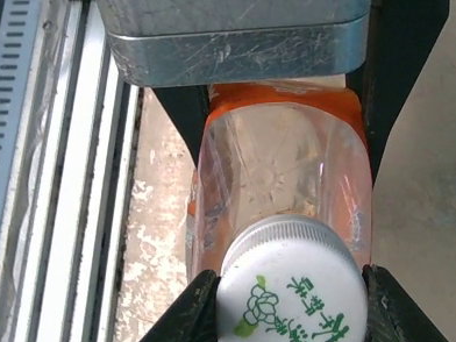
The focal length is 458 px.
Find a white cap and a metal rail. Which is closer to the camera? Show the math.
White cap: at (289, 317), depth ~ 8.4 cm
Metal rail: at (32, 151), depth ~ 40.5 cm
Compare the depths: 8.4 < 40.5
Answer: white cap
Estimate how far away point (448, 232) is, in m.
0.355
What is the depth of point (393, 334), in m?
0.071
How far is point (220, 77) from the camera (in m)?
0.072
